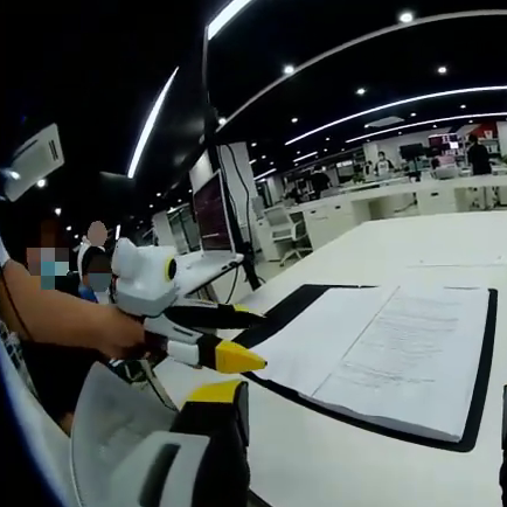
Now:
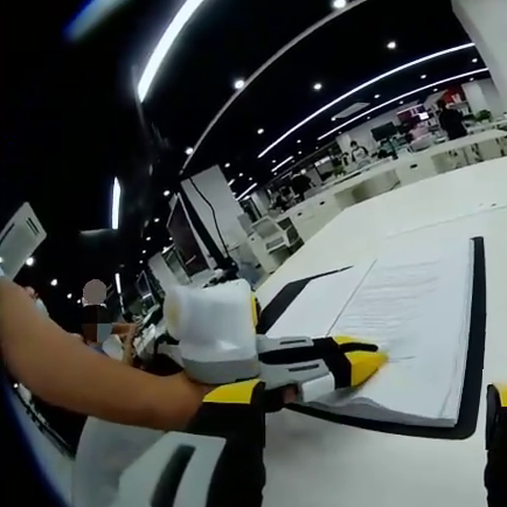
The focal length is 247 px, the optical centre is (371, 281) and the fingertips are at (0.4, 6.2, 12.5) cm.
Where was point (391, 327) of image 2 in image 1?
[411, 353]
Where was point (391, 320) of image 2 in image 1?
[411, 347]
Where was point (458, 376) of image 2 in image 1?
[466, 404]
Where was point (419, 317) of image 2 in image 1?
[437, 350]
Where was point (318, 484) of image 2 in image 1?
[329, 475]
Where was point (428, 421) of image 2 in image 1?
[437, 434]
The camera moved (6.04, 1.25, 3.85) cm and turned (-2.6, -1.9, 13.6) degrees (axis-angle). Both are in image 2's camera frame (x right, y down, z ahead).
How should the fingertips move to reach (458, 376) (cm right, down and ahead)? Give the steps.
Match in image 1: (466, 404)
Lens distortion: too large to triangulate
Estimated depth ≈ 18.3 cm
Right of the camera ≈ 7.2 cm
Down from the camera ≈ 7.8 cm
From the fingertips = (right, down, depth) - fingertips = (7.2, 7.8, 18.3) - (0.4, 6.2, 12.5) = (6.8, 1.6, 5.8) cm
Would the fingertips close on that exact spot? no
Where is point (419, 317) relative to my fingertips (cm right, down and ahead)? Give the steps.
Match in image 1: (437, 350)
Lens distortion: too large to triangulate
Estimated depth ≈ 27.1 cm
Right of the camera ≈ 5.5 cm
Down from the camera ≈ 4.0 cm
From the fingertips = (right, down, depth) - fingertips = (5.5, 4.0, 27.1) - (0.4, 6.2, 12.5) = (5.1, -2.2, 14.6) cm
Would the fingertips close on that exact spot? no
